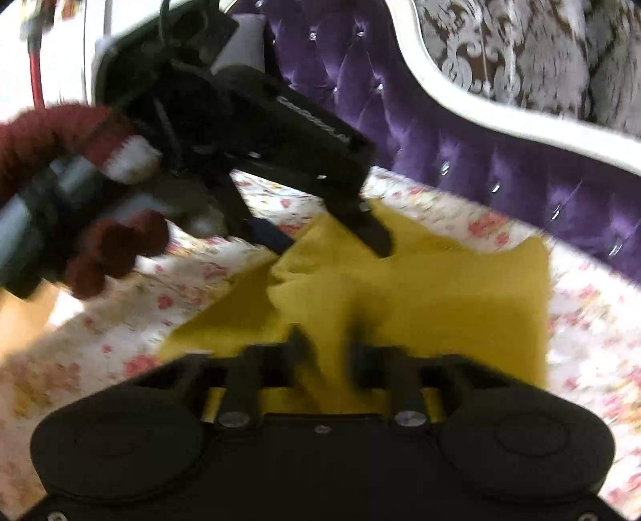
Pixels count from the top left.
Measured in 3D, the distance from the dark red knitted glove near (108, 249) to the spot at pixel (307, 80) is 56 cm.
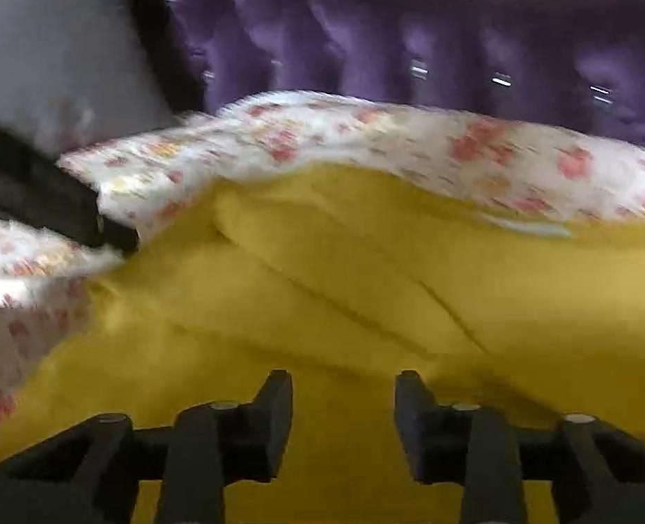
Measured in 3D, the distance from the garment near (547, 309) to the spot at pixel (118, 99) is 50 cm.
